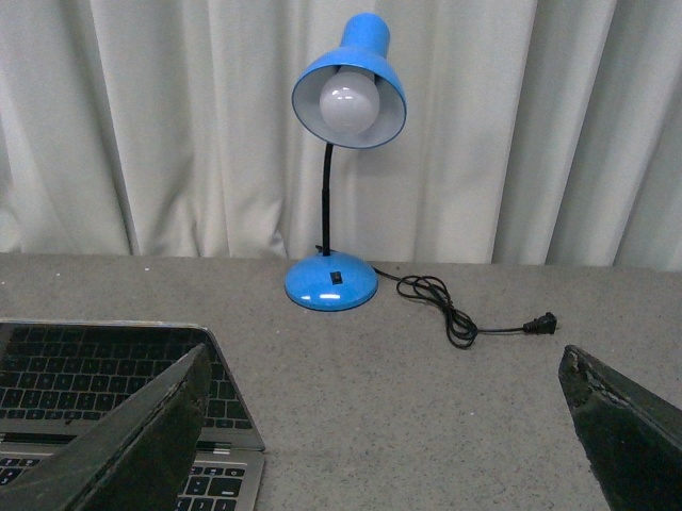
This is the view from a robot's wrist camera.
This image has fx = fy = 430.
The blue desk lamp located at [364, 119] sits 42.9 cm from the camera.
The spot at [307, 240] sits 69.6 cm from the camera.
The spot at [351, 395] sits 45.9 cm from the camera.
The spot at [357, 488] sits 36.9 cm from the camera.
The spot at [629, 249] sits 69.7 cm from the camera.
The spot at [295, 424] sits 42.8 cm from the camera.
